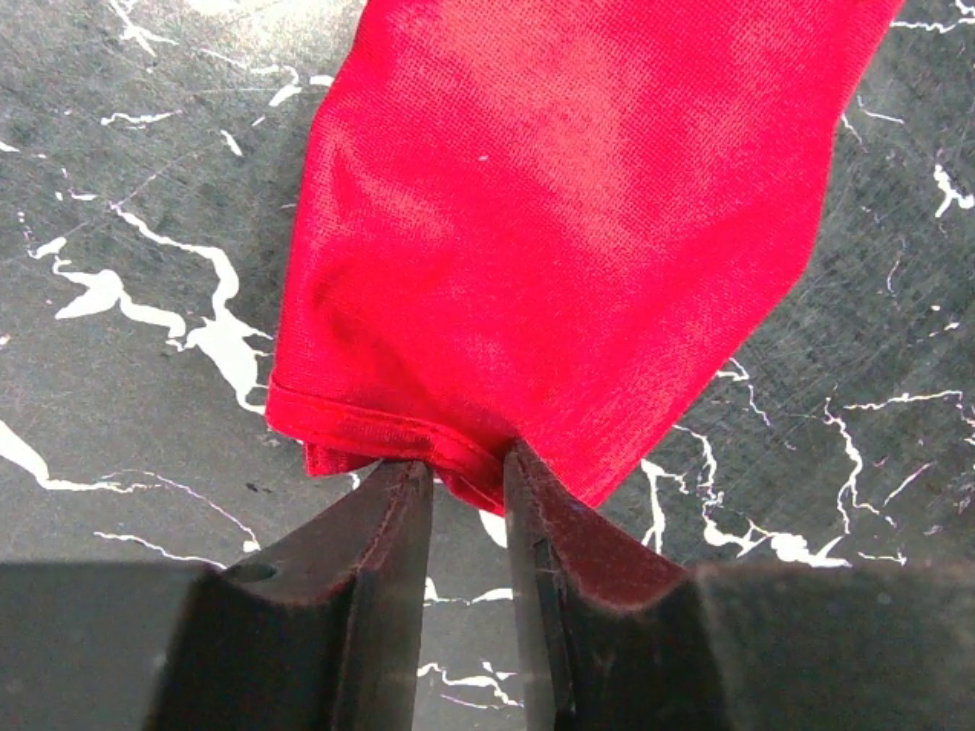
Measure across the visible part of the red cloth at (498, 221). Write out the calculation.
Physical span ≈ 9.5 cm
Edge pixels: (304, 190), (801, 270)
Apparent span = √((801 − 304)² + (270 − 190)²) = 503 px
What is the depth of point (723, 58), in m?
0.110
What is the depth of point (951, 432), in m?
0.184
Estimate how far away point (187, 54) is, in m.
0.111
